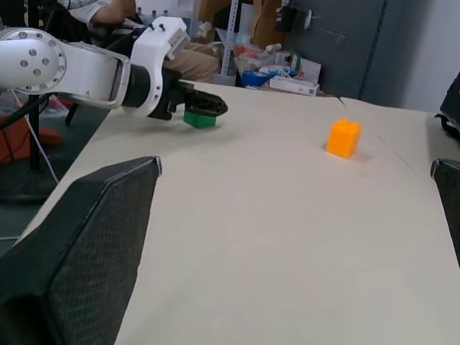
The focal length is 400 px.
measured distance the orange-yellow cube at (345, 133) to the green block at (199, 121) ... 19 cm
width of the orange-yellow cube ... 4 cm
